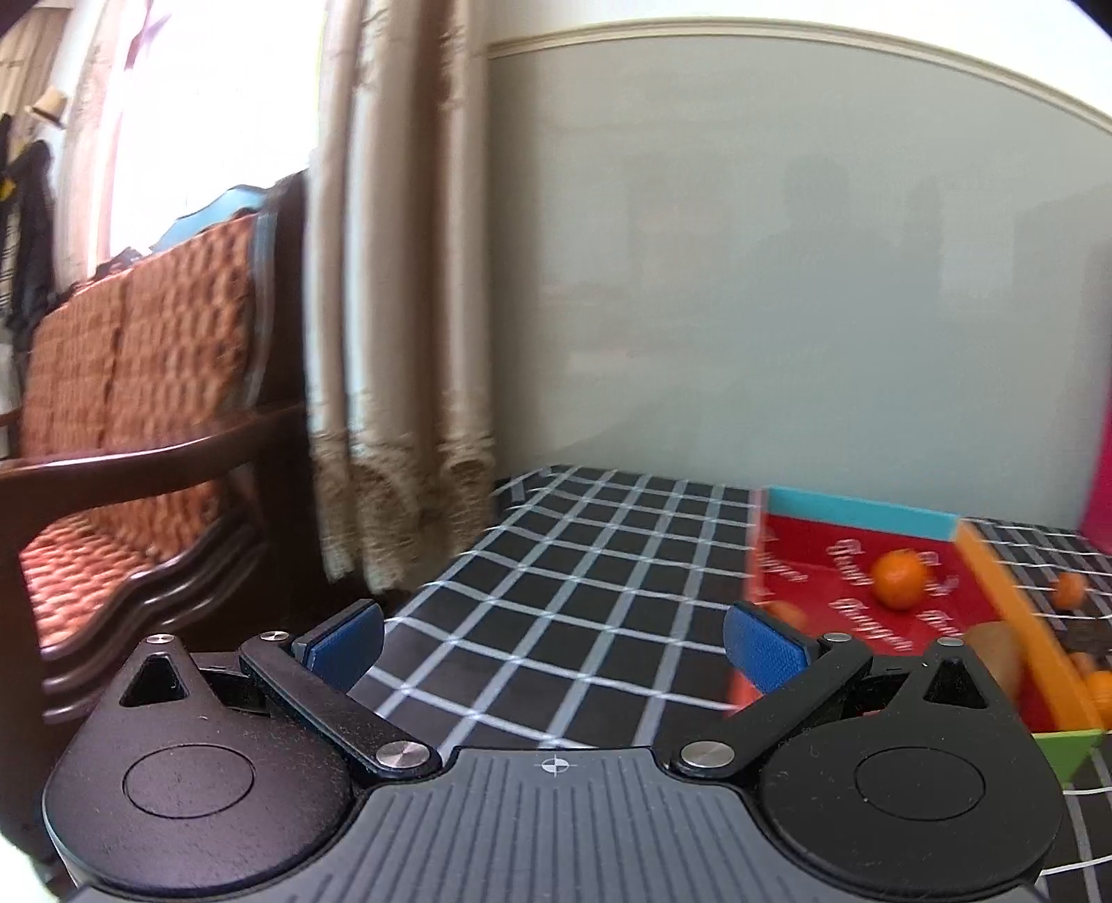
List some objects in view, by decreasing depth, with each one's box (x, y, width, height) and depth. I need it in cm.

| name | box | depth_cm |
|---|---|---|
| beige curtain | [306, 0, 187, 590] | 52.2 |
| orange fruit | [871, 549, 59, 62] | 28.4 |

